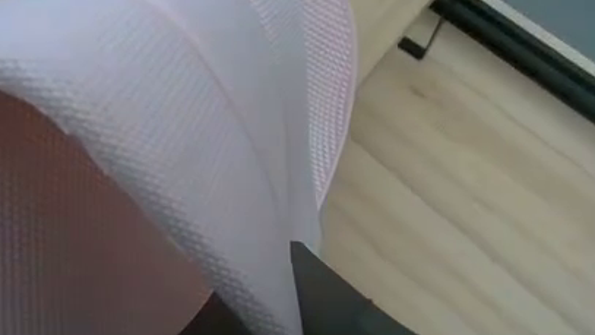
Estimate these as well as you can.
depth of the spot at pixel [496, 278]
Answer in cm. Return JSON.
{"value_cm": 38.3}
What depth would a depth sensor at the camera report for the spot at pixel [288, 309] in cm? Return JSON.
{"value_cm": 7.8}
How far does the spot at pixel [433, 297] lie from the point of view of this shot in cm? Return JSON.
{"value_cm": 38.1}
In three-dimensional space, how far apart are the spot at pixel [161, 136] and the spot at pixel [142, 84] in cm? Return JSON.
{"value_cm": 0.9}
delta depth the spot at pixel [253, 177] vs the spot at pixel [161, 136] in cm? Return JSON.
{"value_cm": 2.3}
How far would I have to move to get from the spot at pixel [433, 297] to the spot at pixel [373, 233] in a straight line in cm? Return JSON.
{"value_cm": 6.6}
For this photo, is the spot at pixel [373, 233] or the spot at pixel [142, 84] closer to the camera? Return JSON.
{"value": "spot at pixel [142, 84]"}
